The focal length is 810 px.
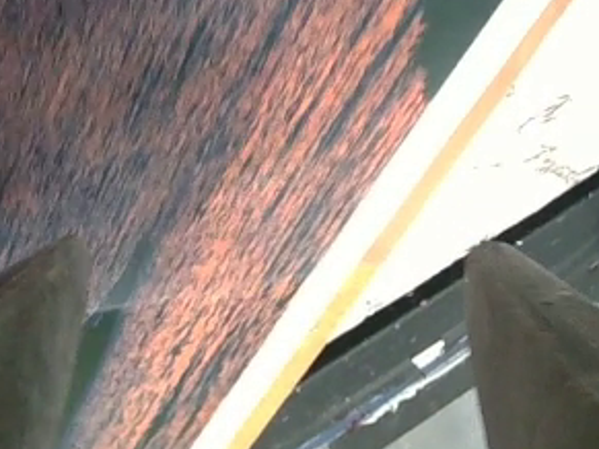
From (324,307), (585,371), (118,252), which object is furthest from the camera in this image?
(324,307)

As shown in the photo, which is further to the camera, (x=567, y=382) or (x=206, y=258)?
(x=206, y=258)

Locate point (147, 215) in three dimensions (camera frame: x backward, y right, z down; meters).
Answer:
(-0.181, -0.034, -0.002)

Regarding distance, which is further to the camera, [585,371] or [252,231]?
[252,231]

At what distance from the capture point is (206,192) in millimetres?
186

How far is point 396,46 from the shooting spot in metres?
0.183

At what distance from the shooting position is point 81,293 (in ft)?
0.487

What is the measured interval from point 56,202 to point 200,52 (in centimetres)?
4.2

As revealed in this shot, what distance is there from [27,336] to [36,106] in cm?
4.4

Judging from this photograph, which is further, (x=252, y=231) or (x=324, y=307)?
(x=324, y=307)

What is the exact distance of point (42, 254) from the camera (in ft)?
0.440

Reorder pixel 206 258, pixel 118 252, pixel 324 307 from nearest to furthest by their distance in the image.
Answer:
pixel 118 252
pixel 206 258
pixel 324 307

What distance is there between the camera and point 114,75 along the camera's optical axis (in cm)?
14.6

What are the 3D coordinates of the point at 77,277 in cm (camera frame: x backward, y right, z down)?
(-14.7, -4.0, 0.9)

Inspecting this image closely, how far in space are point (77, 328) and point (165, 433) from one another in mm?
130

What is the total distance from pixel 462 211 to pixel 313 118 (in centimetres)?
10.0

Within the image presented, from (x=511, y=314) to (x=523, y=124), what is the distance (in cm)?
14.7

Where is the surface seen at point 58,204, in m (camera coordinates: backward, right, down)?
(-0.164, -0.049, -0.004)

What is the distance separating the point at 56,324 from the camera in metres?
0.133

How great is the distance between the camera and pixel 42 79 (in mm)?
139

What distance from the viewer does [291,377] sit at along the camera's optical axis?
28.6 cm

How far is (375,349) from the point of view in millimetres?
318

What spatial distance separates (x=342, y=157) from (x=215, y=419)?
4.65 inches
